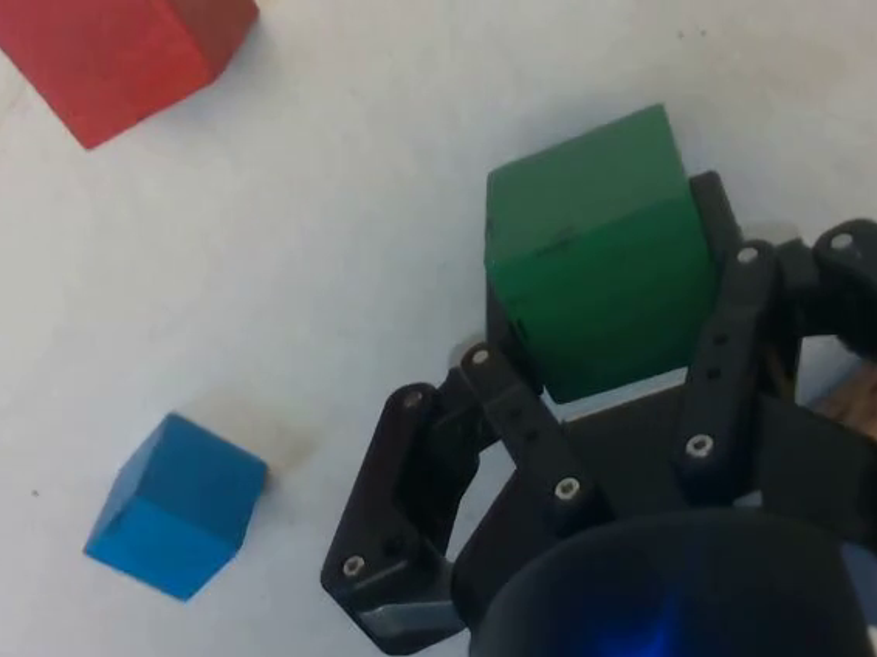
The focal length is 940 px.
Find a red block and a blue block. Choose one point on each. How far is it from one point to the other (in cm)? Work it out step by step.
Red block: pixel (104, 50), depth ≈ 25.2 cm
Blue block: pixel (172, 507), depth ≈ 37.6 cm
Difference across the image ≈ 13.8 cm
Depth difference = 37.6 - 25.2 = 12.4 cm
Total distance = √(difference across the image² + depth difference²) = √(13.8² + 12.4²) = 18.6 cm
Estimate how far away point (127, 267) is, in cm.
35.9
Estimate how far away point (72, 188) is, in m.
0.339
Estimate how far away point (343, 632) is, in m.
0.504
